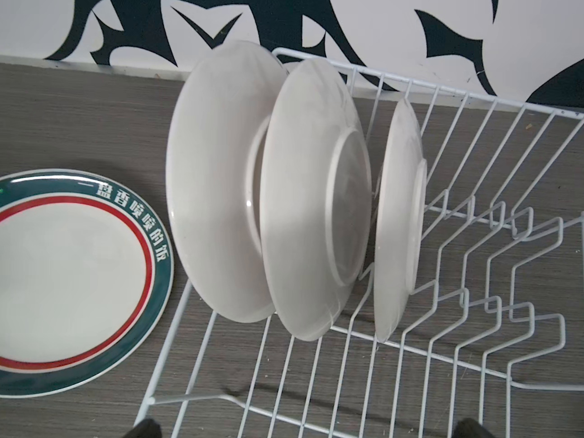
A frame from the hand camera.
Which way does the small plate @ <59, 242> travel if it's shoved outward, away from the photo's middle, left or right? Answer: Left
In a right-to-left scan of the image, is the small plate @ <59, 242> met before or after the midpoint? Answer: After
